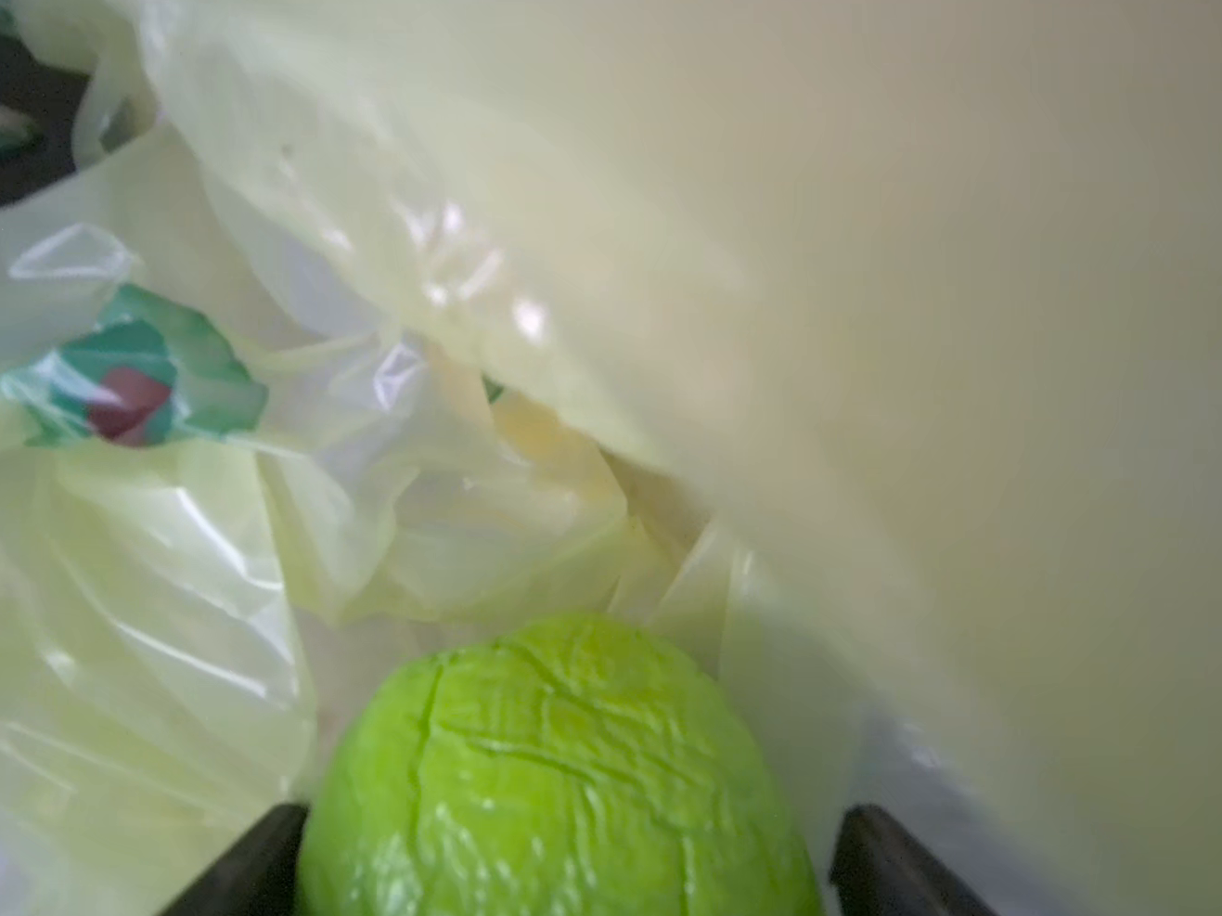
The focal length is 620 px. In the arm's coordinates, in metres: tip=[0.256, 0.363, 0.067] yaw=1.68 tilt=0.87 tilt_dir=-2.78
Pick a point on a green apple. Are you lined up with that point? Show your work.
Green apple: at (560, 890)
Going straight down, the gripper lands at: (580, 845)
Error right in the image ≈ 0.005 m, ignoring height (the point only appears left of the landing spot because of the viewpoint)
Error up in the image ≈ -0.001 m
Image right, in the arm's axes = (cos(yaw), sin(yaw)) = (cos(1.68), sin(1.68)) = (-0.109, 0.994)
Image up, in the arm's axes = (-sin(yaw), cos(yaw)) = (-0.994, -0.109)
Move = error right * image right + error up * image up = 0.005 * (-0.109, 0.994) + (-0.001) * (-0.994, -0.109) = (0.000, 0.005) m
Target = tip + move = (0.256, 0.363) + (0.000, 0.005) = (0.256, 0.368) m
Length of the move = sqrt(0.000^2 + 0.005^2) = 0.005 m
Lined up (within 0.02 m)? 0.005 < 0.02, so yes
